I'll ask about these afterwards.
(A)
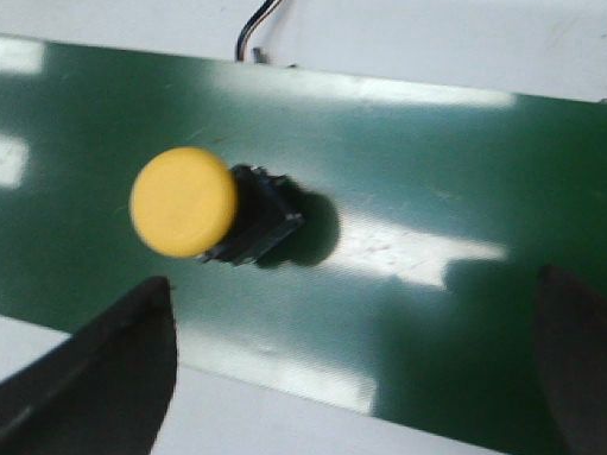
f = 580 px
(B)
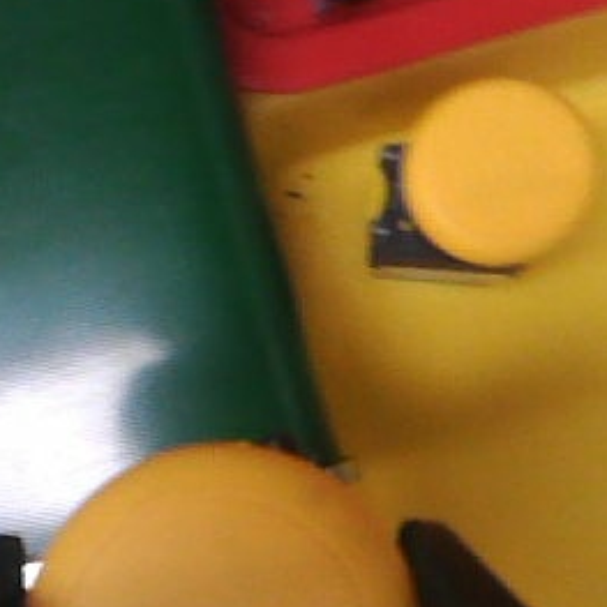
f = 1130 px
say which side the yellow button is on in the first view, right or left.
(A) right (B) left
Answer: (B)
